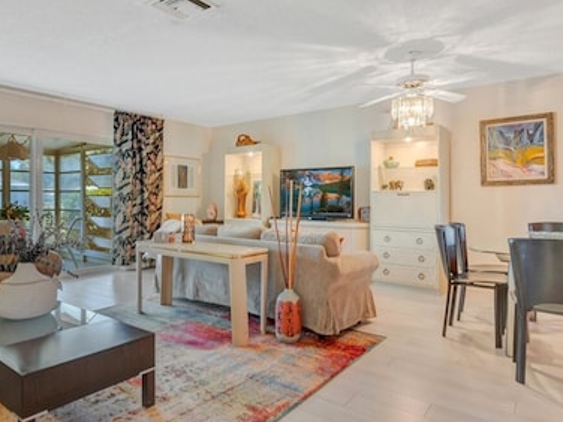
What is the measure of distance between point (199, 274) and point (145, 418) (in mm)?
2087

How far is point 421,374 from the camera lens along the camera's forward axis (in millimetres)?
2717

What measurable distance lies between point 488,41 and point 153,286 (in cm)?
421

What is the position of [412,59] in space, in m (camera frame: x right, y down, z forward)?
(1.20, -1.44, 4.22)

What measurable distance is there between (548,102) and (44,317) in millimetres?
5544

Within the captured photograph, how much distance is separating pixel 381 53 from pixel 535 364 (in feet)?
9.23

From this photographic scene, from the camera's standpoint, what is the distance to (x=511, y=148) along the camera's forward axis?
531 centimetres

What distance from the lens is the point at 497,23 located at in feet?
11.6

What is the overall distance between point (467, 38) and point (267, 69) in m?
1.83

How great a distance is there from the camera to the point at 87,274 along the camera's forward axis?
5.62m

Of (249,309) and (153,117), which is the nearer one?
(249,309)

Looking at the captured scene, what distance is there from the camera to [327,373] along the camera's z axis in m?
2.61

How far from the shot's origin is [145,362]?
1.98 m

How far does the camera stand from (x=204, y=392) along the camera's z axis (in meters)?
2.24

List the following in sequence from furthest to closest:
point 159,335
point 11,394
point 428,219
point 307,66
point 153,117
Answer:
1. point 153,117
2. point 428,219
3. point 307,66
4. point 159,335
5. point 11,394

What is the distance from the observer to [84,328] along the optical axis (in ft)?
6.87

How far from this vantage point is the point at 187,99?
562 cm

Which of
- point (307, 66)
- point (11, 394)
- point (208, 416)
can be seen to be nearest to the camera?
point (11, 394)

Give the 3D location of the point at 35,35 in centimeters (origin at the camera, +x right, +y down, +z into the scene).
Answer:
(-210, -150, 326)

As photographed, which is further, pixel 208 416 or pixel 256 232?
pixel 256 232

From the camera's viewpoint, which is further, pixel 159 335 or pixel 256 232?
pixel 256 232

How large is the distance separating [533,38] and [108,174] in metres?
5.35

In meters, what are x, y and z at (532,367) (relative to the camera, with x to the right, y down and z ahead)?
(1.63, 1.05, 2.96)
